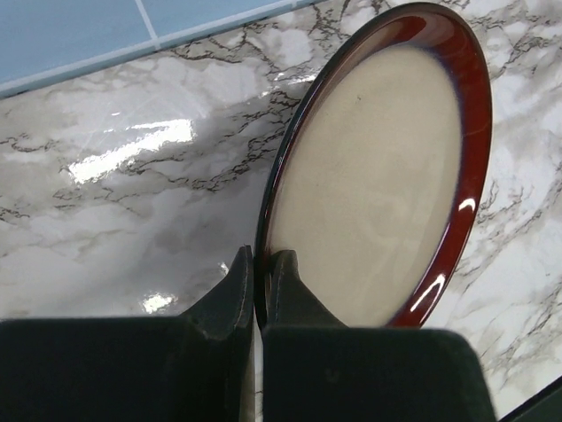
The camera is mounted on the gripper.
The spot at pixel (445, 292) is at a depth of 0.273 m.
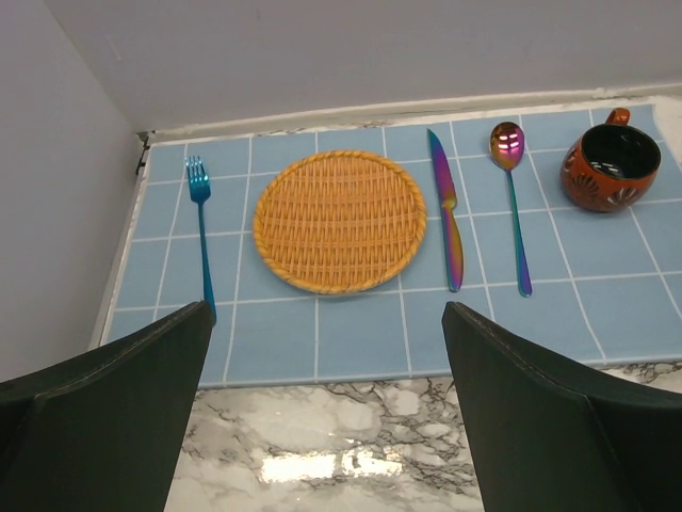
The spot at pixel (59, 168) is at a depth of 0.422 m.
